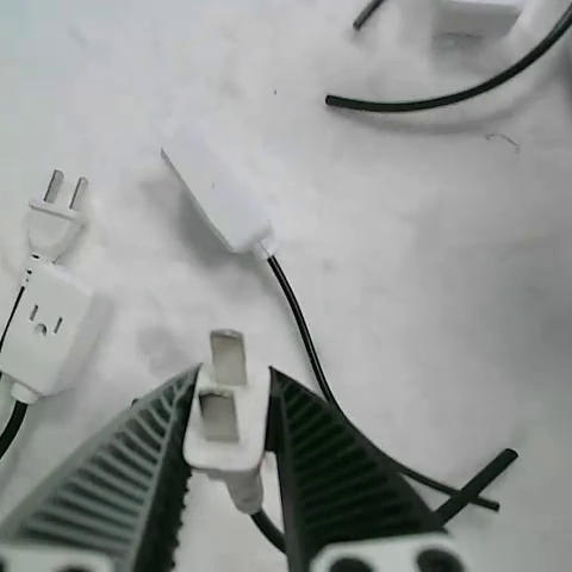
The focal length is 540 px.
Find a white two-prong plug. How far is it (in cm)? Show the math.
Location: (225, 435)
Edge pixels: (190, 419), (266, 424)
Apparent size = √((266 - 190)² + (424 - 419)²) = 76 px
Real size ≈ 1.5 cm
Depth = focal length · real size / apparent size = 540 · 1.5 / 76 = 10.7 cm
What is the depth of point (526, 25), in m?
0.21
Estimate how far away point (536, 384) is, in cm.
19.2
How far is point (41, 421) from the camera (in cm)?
23.1
